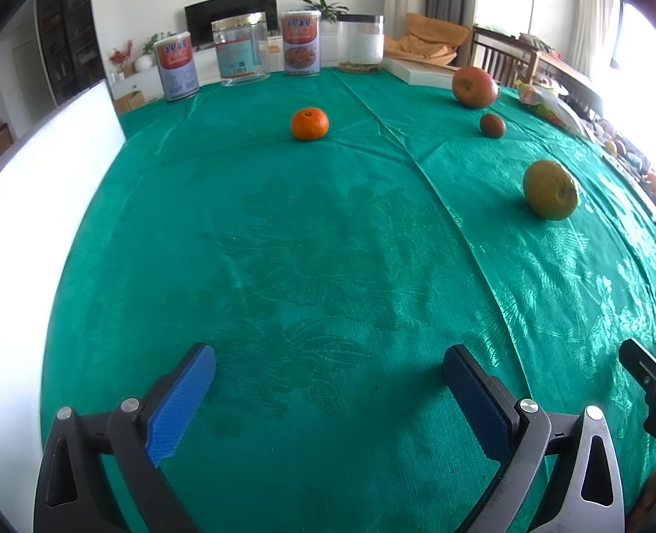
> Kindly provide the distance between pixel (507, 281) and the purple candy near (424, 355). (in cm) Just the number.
not in frame
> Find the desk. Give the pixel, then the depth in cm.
(286, 264), 14.2 cm
